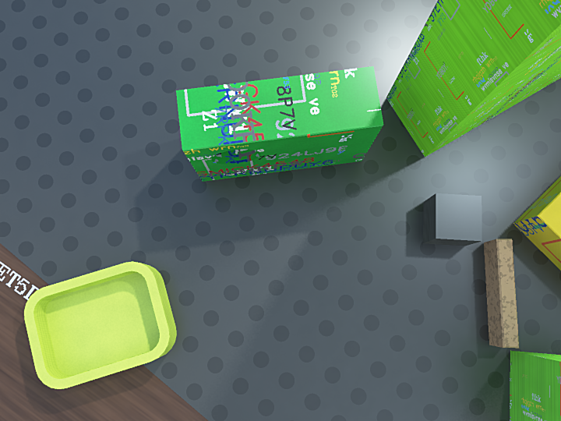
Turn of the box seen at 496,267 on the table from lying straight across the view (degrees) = 89
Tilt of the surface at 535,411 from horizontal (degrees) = 90
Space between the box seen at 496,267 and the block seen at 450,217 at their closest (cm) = 1.0
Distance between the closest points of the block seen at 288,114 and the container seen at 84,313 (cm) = 5.8
